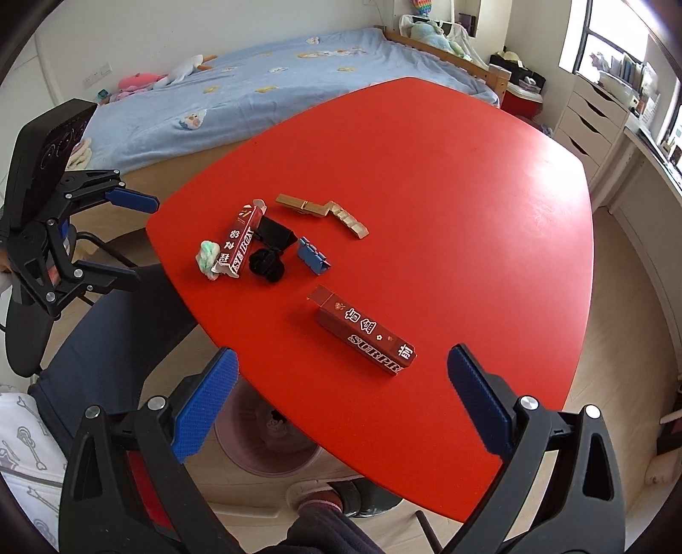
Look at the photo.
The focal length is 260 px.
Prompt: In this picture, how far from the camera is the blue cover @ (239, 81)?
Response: Around 76.4 centimetres.

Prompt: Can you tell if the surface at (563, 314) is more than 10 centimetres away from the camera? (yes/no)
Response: Yes

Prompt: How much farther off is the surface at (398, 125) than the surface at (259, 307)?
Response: 16.0 centimetres more distance.

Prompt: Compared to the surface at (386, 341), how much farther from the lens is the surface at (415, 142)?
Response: My estimate is 16.5 centimetres.

